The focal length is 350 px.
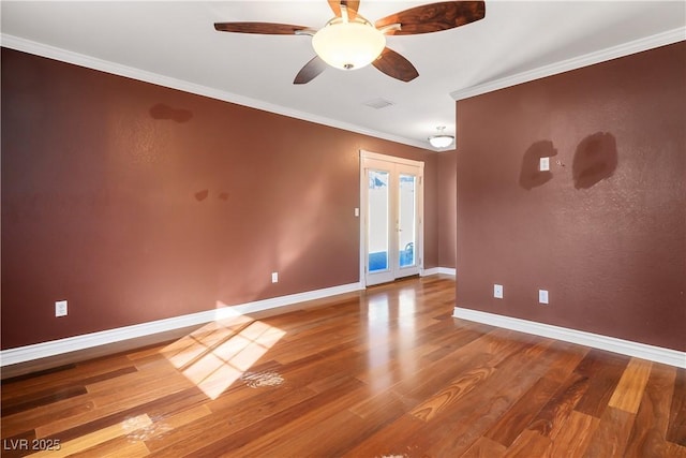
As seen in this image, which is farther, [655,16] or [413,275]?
[413,275]

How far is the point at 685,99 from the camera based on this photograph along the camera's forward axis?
102 inches

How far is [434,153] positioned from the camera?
21.9 ft

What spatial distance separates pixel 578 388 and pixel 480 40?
257cm

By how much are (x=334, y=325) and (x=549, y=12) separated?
10.2ft

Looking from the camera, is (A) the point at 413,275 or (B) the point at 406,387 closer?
(B) the point at 406,387

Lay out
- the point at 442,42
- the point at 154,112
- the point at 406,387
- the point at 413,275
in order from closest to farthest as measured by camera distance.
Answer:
the point at 406,387
the point at 442,42
the point at 154,112
the point at 413,275

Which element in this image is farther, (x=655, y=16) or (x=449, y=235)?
(x=449, y=235)

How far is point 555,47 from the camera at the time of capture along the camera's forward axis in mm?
2816

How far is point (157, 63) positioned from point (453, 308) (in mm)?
3989

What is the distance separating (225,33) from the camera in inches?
102

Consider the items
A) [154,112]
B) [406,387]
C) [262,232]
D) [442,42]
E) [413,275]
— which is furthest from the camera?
[413,275]

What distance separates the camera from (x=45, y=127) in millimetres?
2807

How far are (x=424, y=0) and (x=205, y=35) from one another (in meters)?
1.62

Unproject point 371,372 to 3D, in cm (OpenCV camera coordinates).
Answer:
(20, 103, 251)

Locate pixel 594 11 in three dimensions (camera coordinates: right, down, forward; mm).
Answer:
(1666, -1442, 2309)

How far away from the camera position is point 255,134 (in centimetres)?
413

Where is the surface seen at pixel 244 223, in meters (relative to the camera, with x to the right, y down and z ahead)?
(-1.14, -0.06, 4.06)

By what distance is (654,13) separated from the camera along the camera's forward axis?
234cm

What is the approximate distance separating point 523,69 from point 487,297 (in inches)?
88.7

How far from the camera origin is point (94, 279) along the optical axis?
3049 millimetres

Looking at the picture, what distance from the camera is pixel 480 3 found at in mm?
1675

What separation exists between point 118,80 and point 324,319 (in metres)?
3.03
